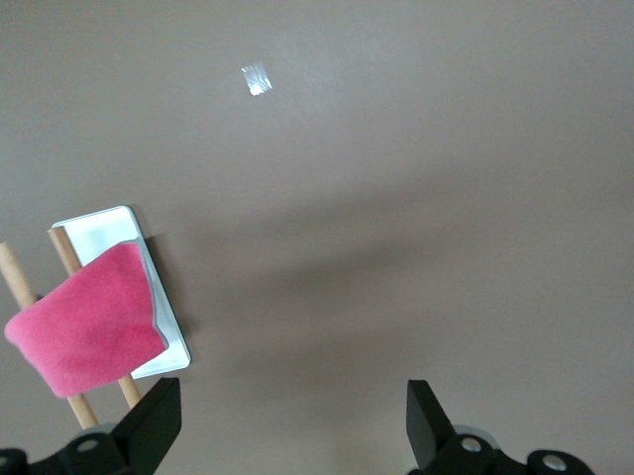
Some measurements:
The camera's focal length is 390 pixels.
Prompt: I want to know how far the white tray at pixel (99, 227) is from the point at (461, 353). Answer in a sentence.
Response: The distance of the white tray at pixel (99, 227) from the point at (461, 353) is about 0.524 m.

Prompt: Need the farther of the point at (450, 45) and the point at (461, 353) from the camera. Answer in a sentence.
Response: Ranking the point at (450, 45) and the point at (461, 353) by depth, the farther comes out as the point at (461, 353).

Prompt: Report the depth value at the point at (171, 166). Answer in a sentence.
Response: The depth of the point at (171, 166) is 0.477 m.

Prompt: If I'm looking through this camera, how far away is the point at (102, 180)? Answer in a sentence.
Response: Along the camera's viewing axis, the point at (102, 180) is 0.483 m out.

